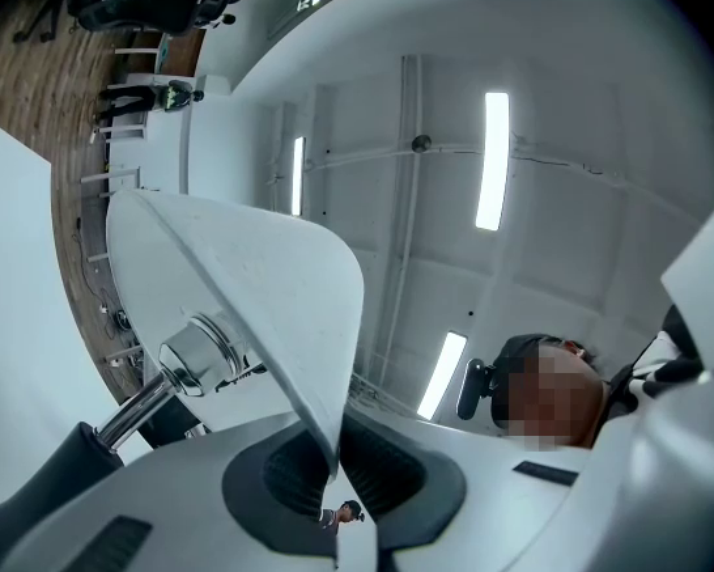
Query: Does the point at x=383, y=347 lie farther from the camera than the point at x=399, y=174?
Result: yes
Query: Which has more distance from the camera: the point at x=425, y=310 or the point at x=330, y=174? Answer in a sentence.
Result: The point at x=330, y=174 is farther.
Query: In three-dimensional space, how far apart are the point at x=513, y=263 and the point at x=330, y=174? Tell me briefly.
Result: Just about 2.91 m.
